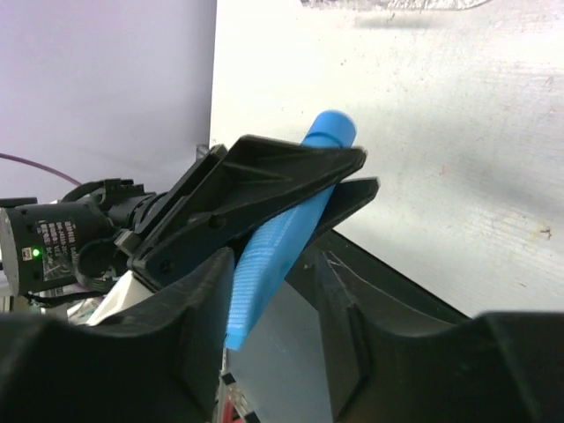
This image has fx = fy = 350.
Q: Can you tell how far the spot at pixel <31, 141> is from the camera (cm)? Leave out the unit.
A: 67.5
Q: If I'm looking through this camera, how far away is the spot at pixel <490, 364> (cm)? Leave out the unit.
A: 3.1
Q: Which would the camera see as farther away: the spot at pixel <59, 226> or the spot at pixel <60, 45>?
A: spot at pixel <60, 45>
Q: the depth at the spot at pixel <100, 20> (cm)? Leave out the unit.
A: 66.1
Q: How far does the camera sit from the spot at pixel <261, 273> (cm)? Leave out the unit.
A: 16.1
